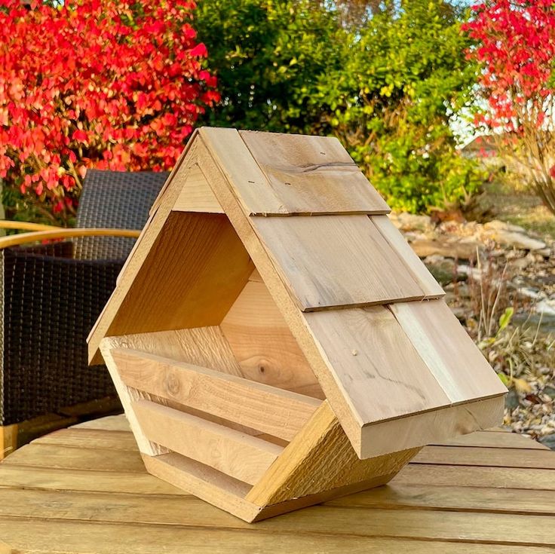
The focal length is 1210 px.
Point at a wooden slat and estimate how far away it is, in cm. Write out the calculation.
Position in the image: (139, 255)
Opposite edges: (89, 362), (195, 131)
Size in the image = √((195 - 89)² + (362 - 131)²) = 254 px
Real size ≈ 22.2 cm
Distance from the camera = focal length · real size / size in the image = 1210 · 22.2 / 254 = 105.8 cm
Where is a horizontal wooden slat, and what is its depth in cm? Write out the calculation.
Position in the image: (216, 393)
Opposite edges: (115, 362), (307, 419)
Size in the image = √((307 - 115)² + (419 - 362)²) = 200 px
Real size ≈ 16.7 cm
Distance from the camera = focal length · real size / size in the image = 1210 · 16.7 / 200 = 101.0 cm
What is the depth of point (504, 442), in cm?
124.4
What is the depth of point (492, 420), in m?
0.920
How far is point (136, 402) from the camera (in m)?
1.121
